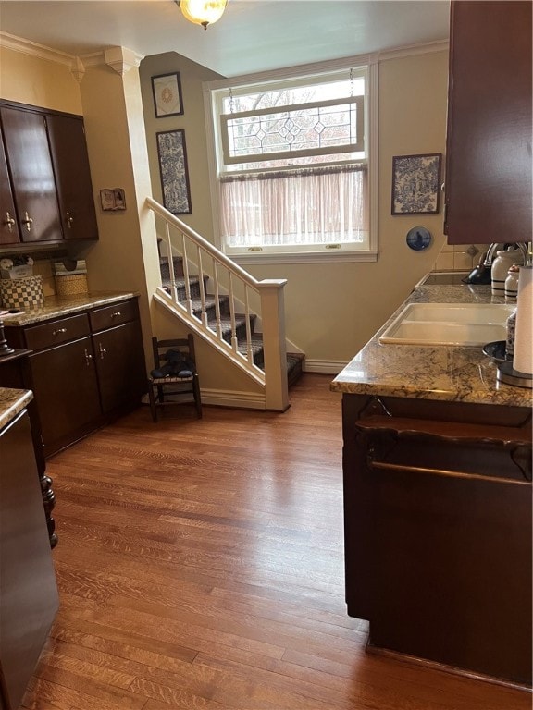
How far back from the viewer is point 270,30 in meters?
3.20

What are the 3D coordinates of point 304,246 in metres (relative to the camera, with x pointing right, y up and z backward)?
(0.35, 0.98, -4.48)

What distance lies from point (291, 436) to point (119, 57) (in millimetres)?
2820

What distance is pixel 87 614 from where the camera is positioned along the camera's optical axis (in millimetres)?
1880

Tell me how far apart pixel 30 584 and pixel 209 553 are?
0.83 meters

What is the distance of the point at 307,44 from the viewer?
355 centimetres

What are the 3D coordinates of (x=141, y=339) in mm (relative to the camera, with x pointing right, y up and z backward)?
(-996, 121, -3955)

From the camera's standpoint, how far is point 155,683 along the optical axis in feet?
5.17

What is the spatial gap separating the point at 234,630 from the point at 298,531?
622 mm

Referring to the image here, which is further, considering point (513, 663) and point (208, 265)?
point (208, 265)

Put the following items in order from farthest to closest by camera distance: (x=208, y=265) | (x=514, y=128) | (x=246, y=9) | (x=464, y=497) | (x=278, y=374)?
1. (x=208, y=265)
2. (x=278, y=374)
3. (x=246, y=9)
4. (x=464, y=497)
5. (x=514, y=128)

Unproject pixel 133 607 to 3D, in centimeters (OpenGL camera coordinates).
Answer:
(-51, -97, -190)

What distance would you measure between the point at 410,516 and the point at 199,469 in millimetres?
1684

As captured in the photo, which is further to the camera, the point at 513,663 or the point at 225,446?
the point at 225,446

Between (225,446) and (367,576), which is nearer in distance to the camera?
(367,576)

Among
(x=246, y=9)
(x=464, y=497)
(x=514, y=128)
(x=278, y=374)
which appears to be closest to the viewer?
(x=514, y=128)

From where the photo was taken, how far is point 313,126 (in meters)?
4.25

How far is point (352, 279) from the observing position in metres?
4.38

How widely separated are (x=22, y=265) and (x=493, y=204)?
3176mm

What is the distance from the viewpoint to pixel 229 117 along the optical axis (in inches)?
176

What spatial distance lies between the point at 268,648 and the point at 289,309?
3.30 meters

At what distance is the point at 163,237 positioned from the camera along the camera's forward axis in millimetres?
4969

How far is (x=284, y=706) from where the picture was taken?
148cm
